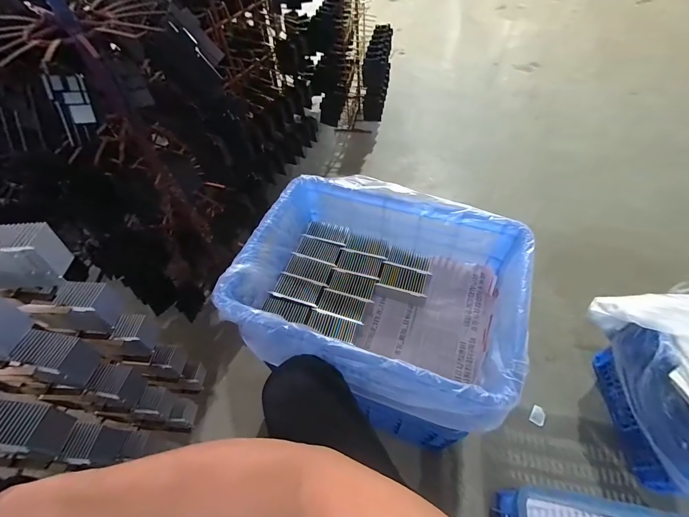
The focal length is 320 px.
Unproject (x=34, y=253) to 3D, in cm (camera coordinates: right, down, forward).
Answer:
(-37.6, -0.6, 38.8)

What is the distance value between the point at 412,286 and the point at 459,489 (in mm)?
524

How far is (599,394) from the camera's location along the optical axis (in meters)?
0.872

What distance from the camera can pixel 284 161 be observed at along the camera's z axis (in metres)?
1.418

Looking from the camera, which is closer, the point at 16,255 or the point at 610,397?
the point at 16,255

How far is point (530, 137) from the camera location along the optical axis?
143.6 cm

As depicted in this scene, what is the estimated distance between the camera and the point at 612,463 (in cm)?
79.5

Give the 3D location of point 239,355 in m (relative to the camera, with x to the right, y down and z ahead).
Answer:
(-0.327, 0.301, 0.997)

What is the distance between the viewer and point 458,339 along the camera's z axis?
0.654 m

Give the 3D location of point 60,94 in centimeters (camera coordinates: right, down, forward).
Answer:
(-43.8, -25.3, 49.5)

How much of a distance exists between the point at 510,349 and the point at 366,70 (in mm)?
1381

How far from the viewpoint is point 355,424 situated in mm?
463

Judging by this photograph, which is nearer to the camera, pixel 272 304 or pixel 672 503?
pixel 272 304

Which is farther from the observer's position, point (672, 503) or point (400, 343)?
point (672, 503)

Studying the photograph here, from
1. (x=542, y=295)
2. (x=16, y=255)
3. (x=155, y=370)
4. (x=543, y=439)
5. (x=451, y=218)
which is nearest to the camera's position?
(x=16, y=255)

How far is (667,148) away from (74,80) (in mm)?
2015

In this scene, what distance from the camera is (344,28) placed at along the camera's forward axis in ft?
4.396

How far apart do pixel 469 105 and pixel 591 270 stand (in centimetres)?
96.6

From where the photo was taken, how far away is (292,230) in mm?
712

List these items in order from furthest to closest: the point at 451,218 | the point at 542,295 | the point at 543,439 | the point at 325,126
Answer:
1. the point at 325,126
2. the point at 542,295
3. the point at 543,439
4. the point at 451,218

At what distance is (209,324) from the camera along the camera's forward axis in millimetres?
1087

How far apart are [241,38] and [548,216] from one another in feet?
4.337

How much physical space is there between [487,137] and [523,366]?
1335mm
